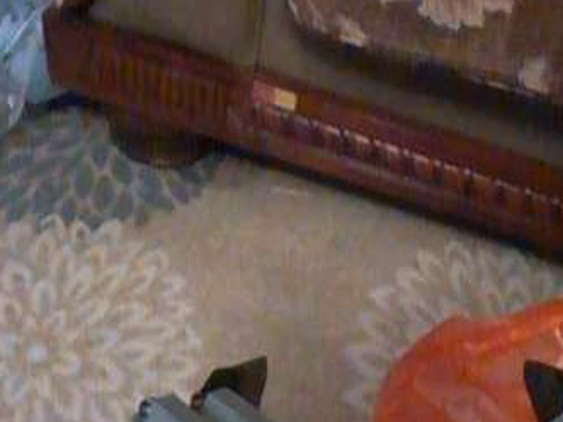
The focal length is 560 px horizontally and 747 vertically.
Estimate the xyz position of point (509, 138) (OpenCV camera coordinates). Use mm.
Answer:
(292, -69, 669)

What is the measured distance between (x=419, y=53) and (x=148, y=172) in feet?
1.430

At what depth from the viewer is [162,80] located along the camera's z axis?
740 mm

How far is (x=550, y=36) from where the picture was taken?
51.0cm

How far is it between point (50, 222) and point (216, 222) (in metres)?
0.205

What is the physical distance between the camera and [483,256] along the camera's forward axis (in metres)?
0.807

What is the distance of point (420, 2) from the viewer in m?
0.528

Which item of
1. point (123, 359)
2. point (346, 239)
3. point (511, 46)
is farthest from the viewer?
point (346, 239)

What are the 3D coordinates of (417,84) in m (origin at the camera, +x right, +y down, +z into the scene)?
(0.170, -0.118, 0.665)

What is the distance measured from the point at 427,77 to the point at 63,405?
0.482 meters

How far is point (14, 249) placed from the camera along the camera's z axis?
72.2cm

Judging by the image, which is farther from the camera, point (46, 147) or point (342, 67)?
point (46, 147)

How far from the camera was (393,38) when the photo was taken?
558mm

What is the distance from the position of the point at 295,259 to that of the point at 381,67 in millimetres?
229

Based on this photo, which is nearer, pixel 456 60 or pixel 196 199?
pixel 456 60

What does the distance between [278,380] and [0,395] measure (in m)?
0.277

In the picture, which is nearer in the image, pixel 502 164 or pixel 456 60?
pixel 456 60

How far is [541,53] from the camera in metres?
0.518

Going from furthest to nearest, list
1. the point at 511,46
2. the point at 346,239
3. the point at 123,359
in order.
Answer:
1. the point at 346,239
2. the point at 123,359
3. the point at 511,46

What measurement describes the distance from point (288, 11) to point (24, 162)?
1.329 feet

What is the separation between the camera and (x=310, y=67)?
69.2 cm

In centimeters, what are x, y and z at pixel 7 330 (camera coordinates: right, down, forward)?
(-29.0, 9.7, 65.3)

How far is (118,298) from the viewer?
69.3 centimetres
